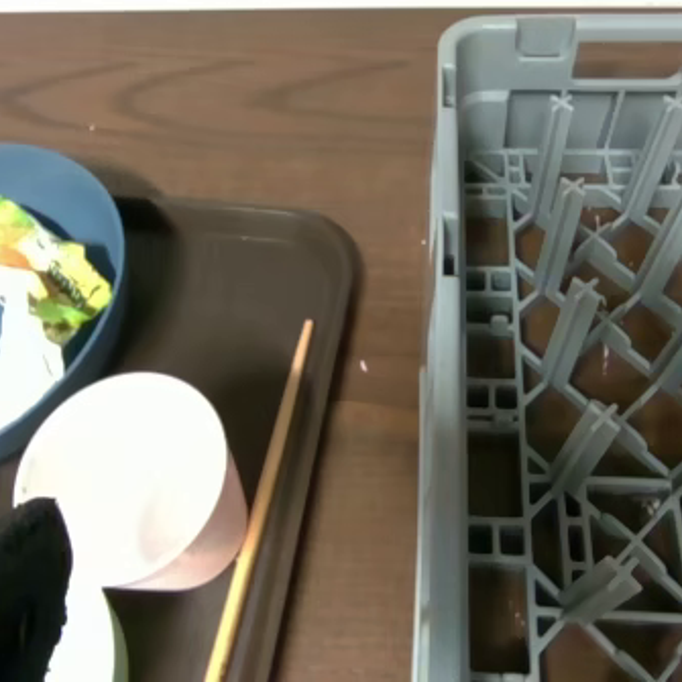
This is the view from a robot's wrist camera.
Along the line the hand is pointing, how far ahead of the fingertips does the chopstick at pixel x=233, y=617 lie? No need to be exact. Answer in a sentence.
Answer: The fingertips would come level with the chopstick at pixel x=233, y=617 after a forward move of 129 millimeters.
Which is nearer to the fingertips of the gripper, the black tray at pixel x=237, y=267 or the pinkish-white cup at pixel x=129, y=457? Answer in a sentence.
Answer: Of the black tray at pixel x=237, y=267 and the pinkish-white cup at pixel x=129, y=457, the one the claw is nearest to is the pinkish-white cup.
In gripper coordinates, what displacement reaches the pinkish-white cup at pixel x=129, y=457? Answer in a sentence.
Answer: In the gripper frame, the offset from the fingertips to the pinkish-white cup at pixel x=129, y=457 is 91 millimeters left, 76 millimeters down and 123 millimeters forward.
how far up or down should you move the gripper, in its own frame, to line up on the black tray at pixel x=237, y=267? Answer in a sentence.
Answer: In the gripper's frame, the vertical correction needed to align with the black tray at pixel x=237, y=267 is 64 millimeters down.
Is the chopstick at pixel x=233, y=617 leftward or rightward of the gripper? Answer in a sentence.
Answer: Horizontally, the chopstick at pixel x=233, y=617 is offset from the gripper to the left.
